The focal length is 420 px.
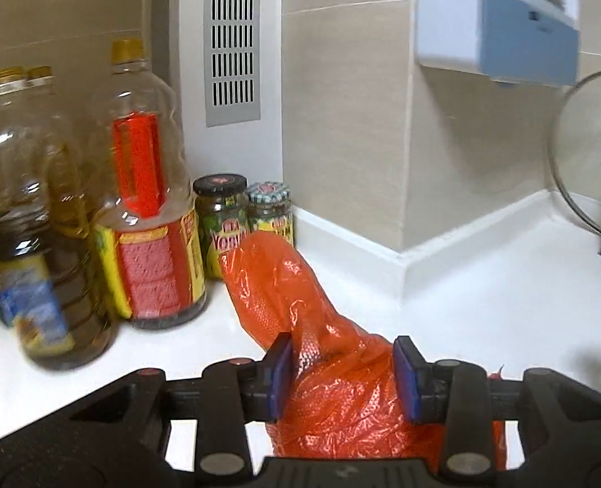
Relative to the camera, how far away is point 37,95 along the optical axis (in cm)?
38.7

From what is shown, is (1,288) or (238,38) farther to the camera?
(238,38)

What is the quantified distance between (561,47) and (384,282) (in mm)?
379

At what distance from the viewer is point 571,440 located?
0.056 metres

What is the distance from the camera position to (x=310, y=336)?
0.498 feet

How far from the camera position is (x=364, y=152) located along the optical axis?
459 mm

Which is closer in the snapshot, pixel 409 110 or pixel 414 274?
pixel 409 110

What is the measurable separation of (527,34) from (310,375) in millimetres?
405

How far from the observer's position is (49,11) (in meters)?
0.435

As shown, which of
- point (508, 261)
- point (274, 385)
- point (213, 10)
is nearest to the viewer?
point (274, 385)

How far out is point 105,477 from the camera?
5.5cm

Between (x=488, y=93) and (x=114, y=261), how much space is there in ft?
1.548

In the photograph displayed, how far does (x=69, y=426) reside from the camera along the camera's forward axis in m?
0.067

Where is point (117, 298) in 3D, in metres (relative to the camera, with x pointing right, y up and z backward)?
(-0.194, -0.057, -0.413)

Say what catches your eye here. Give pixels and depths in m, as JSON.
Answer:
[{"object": "jars", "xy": [244, 218], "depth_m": 0.511}, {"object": "orange plastic bag", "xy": [301, 302], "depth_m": 0.162}, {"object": "white counter", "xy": [526, 314], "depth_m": 0.434}, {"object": "oil bottles", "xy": [149, 201], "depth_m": 0.376}]

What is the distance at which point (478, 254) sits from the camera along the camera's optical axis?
549 millimetres

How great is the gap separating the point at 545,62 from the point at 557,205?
38.8 centimetres

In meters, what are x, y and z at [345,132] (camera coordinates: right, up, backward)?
(0.051, 0.129, -0.476)
